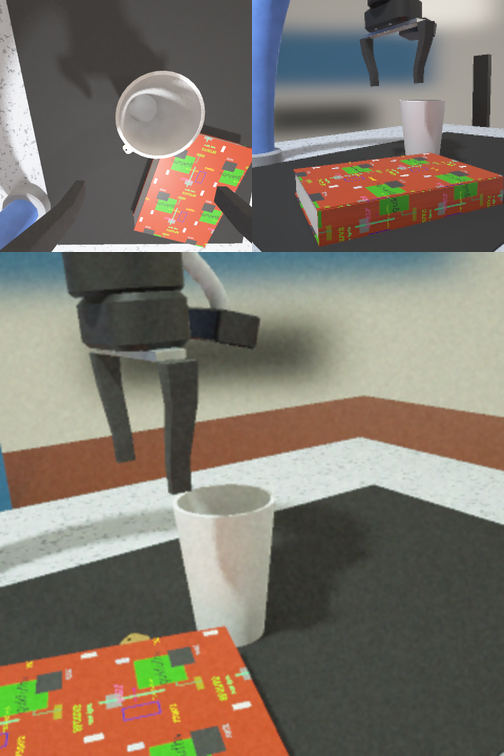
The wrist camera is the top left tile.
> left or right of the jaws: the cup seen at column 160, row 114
Looks like right.
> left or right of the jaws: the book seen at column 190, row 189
Looks like right.
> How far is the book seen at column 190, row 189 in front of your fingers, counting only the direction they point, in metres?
About 0.107 m along the axis.
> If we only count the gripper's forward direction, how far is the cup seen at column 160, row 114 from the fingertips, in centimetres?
The cup seen at column 160, row 114: 11.7 cm.
